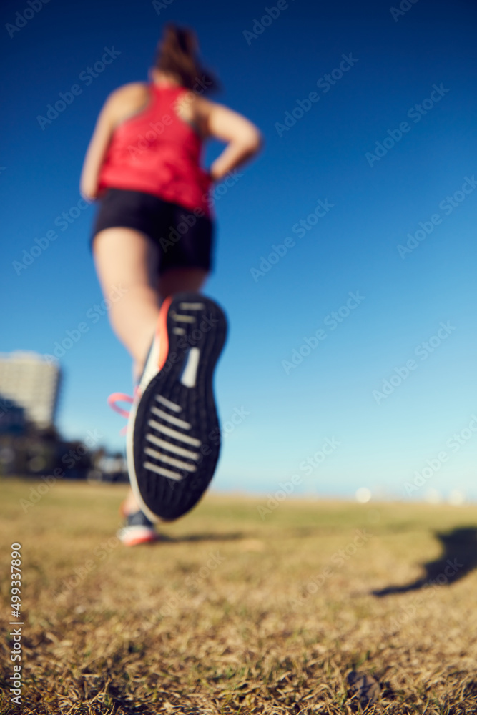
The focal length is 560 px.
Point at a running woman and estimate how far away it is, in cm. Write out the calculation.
Pixel: (163, 270)
Edges: (156, 535), (166, 27)
Size in the image = √((166 − 156)² + (535 − 27)²) = 508 px
Real size ≈ 151.6 cm
Distance = focal length × real size ÷ size in the image = 560 × 151.6 ÷ 508 = 167.1 cm
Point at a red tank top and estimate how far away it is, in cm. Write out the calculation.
Pixel: (159, 154)
Edges: (137, 114), (206, 215)
Size in the image = √((206 − 137)² + (215 − 114)²) = 122 px
Real size ≈ 39.1 cm
Distance = focal length × real size ÷ size in the image = 560 × 39.1 ÷ 122 = 179.5 cm
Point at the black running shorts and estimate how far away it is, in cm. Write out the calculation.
Pixel: (159, 227)
Edges: (101, 199), (211, 252)
Size in the image = √((211 − 101)² + (252 − 199)²) = 122 px
Real size ≈ 37.5 cm
Distance = focal length × real size ÷ size in the image = 560 × 37.5 ÷ 122 = 172.1 cm
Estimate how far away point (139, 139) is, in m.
1.792
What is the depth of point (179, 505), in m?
1.337
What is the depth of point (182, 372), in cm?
141.6
